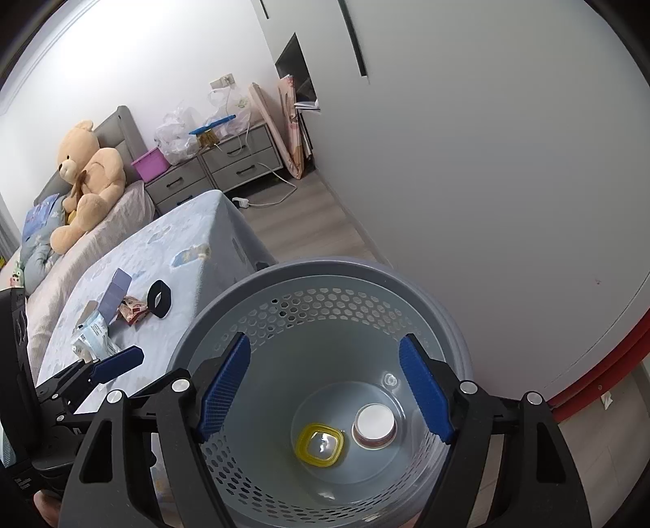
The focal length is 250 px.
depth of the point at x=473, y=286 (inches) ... 13.4
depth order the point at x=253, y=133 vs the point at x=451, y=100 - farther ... point at x=253, y=133
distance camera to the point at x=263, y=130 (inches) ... 52.4
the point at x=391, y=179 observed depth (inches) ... 19.7
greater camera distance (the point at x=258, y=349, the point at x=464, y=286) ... point at x=464, y=286
